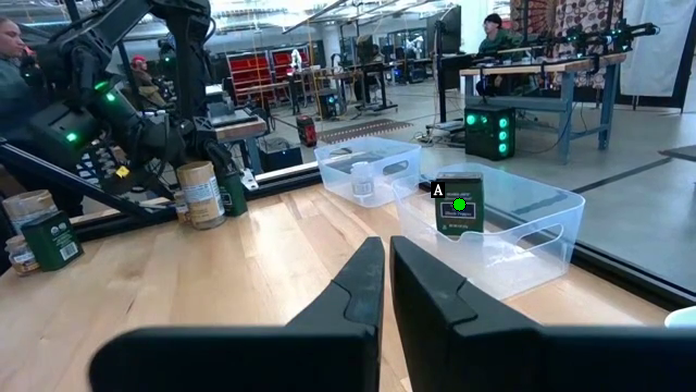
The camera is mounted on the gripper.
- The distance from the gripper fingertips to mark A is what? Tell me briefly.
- Looks like 0.369 meters.
